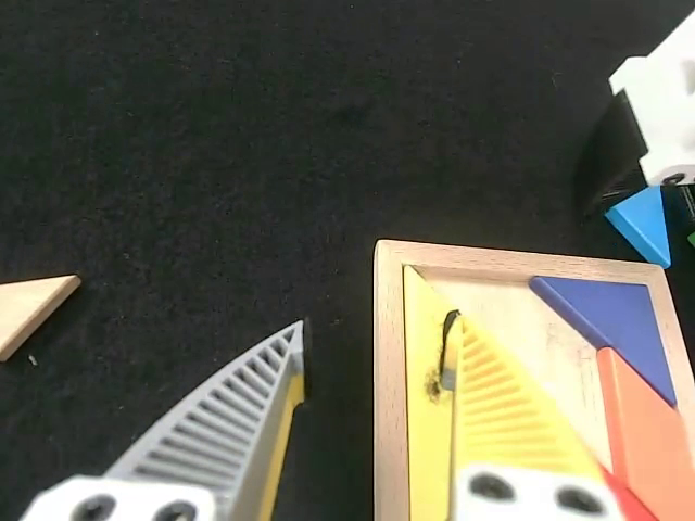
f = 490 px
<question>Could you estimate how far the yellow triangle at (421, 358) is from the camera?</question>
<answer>about 0.177 metres</answer>
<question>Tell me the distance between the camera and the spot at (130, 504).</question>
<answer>about 0.070 metres</answer>
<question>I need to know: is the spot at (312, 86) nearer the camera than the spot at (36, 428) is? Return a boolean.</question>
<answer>false</answer>
